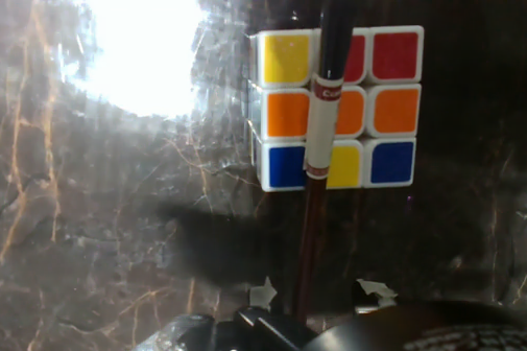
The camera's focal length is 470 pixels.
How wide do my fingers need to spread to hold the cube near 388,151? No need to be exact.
About 18 mm, judging by the image.
